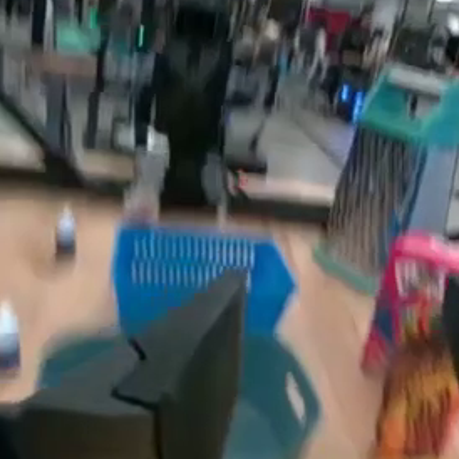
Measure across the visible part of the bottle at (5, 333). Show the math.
Actual span: about 4.8 cm
Endpoints: (5, 302), (5, 372)
Span in the image = 372 - 302 = 70 px
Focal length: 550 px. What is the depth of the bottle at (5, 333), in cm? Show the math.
Distance from the camera = focal length * actual span / span in the image = 550 * 4.8 / 70 = 37.7 cm
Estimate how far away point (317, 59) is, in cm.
486.8
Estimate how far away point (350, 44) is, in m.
4.841
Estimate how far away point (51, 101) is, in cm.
188.4
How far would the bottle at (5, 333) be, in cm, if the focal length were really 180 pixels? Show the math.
Distance from the camera = focal length * actual span / span in the image = 180 * 4.8 / 70 = 12.3 cm
